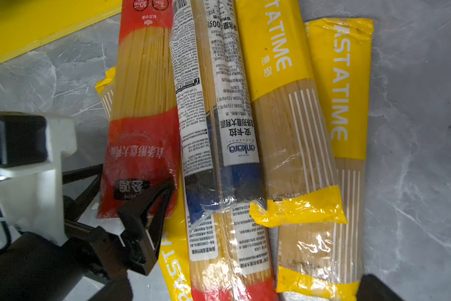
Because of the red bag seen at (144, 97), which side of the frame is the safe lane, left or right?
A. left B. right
B
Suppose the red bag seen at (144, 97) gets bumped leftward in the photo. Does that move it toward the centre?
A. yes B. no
B
